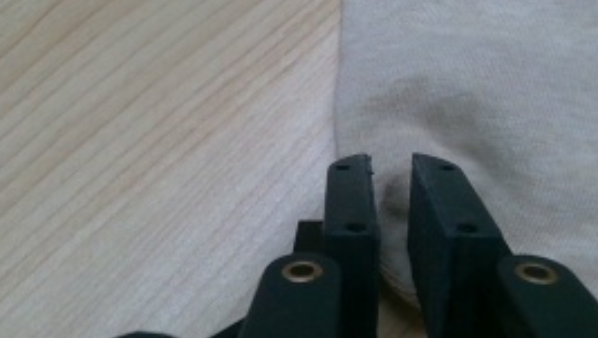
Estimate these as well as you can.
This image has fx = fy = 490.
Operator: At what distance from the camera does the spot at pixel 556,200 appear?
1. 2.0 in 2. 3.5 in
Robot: 2.
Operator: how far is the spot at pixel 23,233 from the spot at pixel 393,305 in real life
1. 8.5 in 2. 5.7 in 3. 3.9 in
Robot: 3.
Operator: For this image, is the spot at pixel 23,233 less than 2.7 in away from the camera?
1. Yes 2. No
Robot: 2.
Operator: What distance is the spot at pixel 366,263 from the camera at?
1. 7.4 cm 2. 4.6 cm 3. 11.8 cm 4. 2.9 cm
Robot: 1.
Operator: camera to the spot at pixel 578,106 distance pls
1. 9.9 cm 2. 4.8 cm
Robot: 1.
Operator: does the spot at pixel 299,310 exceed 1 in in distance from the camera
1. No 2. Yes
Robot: 2.
